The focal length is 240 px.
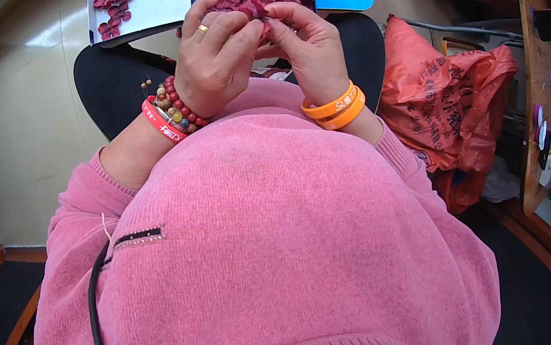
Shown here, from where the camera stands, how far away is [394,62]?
24.24 inches

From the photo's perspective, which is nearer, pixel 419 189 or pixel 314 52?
pixel 314 52

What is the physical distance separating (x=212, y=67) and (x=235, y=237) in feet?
0.45

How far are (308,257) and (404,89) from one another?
622mm

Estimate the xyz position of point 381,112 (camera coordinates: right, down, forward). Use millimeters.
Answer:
(321, -176, 656)

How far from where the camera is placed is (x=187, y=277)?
11.2 cm

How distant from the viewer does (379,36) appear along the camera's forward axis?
0.46m

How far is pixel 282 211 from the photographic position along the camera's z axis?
0.473 ft

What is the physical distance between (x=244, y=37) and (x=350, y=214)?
0.16m

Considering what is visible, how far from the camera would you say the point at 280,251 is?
5.45 inches

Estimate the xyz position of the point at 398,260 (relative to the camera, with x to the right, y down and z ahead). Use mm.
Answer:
(82, 56, 136)

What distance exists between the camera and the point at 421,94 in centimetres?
54.5

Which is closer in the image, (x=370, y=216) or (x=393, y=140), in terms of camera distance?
(x=370, y=216)

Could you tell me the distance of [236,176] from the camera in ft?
0.48

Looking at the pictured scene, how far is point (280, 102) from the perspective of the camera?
0.929 ft

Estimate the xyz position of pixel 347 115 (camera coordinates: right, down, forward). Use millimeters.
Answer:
(76, -58, 237)

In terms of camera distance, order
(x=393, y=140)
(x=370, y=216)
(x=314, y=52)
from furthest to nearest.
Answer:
(x=393, y=140) > (x=314, y=52) > (x=370, y=216)

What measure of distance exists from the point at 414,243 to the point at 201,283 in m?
0.14

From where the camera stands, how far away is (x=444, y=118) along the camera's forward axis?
637 millimetres

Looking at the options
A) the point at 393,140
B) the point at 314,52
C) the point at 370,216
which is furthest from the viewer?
the point at 393,140

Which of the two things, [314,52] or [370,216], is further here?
[314,52]

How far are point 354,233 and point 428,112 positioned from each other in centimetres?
67.9

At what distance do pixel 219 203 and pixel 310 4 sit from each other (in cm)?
41.4
